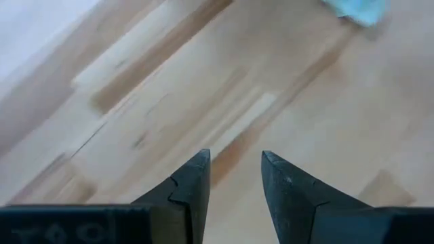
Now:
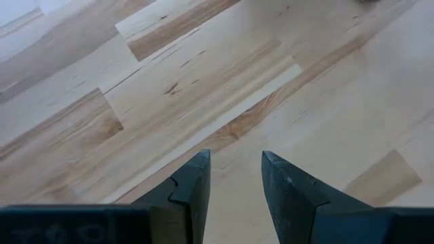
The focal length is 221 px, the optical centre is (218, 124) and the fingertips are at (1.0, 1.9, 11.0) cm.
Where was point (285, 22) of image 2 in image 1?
[249, 45]
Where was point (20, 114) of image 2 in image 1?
out of view
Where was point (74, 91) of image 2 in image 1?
[37, 163]
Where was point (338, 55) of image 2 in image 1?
[310, 76]
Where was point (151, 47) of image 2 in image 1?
[113, 98]
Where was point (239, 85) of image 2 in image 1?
[214, 122]
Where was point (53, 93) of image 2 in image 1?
[16, 168]
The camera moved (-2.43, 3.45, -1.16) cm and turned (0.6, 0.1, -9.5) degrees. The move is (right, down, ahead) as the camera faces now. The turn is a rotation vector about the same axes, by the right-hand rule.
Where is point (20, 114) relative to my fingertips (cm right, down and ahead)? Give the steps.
Match in image 1: out of view, so can't triangulate
Estimated depth: about 18.2 cm
Right of the camera: about -16.6 cm
Down from the camera: about -0.8 cm
Offset = (right, down, depth) - fingertips = (-16.6, -0.8, 18.2) - (1.0, 1.9, 11.0) = (-17.6, -2.7, 7.2) cm
Between the fingers? no
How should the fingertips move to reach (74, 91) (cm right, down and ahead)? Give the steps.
Match in image 1: (37, 163)
Lens distortion: small
With the camera's turn undone = (37, 163) rotated by (-0.6, -0.1, 9.5) degrees = (32, 135)
Shift in y = 135 - 91 = 44 px
Pixels from centre = 135 - 124 = 11 px
Depth = (focal length * move down - pixels from centre * move ahead) / shift = (221 * 3.45 - 11 * (-1.16)) / 44 = (762.45 - (-12.76)) / 44 = 775.21 / 44 = 17.6 cm
Right of the camera: about -11.7 cm
Down from the camera: about -2.6 cm
Offset = (right, down, depth) - fingertips = (-11.7, -2.6, 17.6) - (1.0, 1.9, 11.0) = (-12.7, -4.5, 6.6) cm
Between the fingers? no
